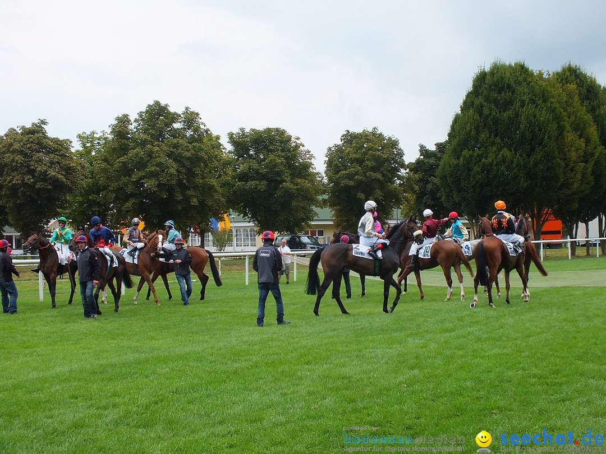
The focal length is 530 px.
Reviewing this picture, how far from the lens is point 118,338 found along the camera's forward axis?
938cm

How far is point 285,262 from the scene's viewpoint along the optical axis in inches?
831

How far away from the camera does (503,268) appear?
1245 cm

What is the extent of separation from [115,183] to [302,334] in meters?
24.4

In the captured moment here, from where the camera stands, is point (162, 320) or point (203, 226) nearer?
point (162, 320)

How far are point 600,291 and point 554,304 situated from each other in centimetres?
227

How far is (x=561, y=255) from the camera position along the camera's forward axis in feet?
107

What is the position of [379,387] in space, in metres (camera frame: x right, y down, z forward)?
(0.83, 1.76, 5.79)

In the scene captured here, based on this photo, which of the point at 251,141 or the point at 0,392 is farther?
the point at 251,141

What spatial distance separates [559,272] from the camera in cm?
1973

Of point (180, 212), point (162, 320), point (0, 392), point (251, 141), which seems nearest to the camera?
point (0, 392)

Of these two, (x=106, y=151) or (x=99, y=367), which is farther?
(x=106, y=151)

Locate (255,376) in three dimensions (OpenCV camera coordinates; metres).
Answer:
(-0.58, 1.81, 6.39)

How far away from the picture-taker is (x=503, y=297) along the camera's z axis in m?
12.9

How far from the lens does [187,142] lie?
31.6 m

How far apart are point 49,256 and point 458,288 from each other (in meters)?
11.5

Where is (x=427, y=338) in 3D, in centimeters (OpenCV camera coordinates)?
(193, 173, 823)

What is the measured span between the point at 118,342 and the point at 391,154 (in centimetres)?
3566

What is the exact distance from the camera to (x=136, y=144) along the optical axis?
31.5 metres

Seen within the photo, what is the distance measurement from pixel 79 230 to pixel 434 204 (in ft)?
125

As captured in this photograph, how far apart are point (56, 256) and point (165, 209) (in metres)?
16.9

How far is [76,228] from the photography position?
3856 cm

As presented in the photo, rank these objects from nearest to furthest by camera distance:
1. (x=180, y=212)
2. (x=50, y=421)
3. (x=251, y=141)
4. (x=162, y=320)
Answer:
(x=50, y=421), (x=162, y=320), (x=180, y=212), (x=251, y=141)
